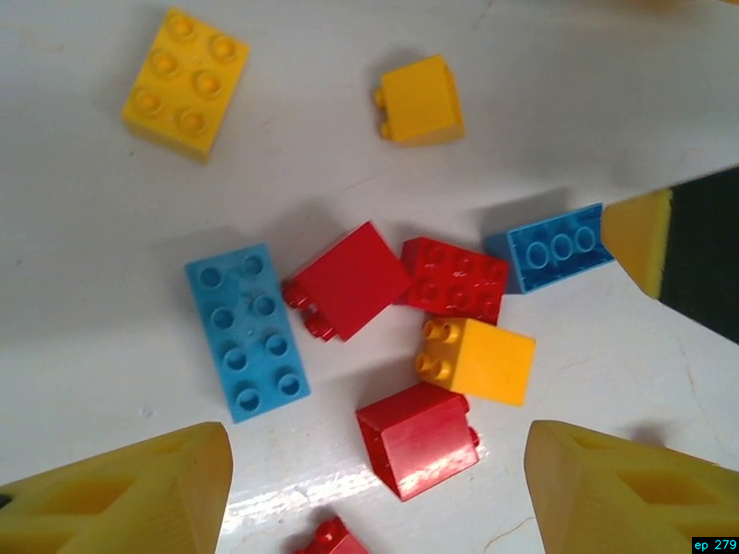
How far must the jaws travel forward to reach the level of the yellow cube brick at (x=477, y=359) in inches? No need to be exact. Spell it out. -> Four inches.
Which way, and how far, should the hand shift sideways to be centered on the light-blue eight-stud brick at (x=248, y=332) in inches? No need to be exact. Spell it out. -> Left two inches.
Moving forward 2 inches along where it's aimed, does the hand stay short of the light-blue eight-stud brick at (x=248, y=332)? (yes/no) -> Yes.
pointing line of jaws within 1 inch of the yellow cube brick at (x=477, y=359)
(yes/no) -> No.
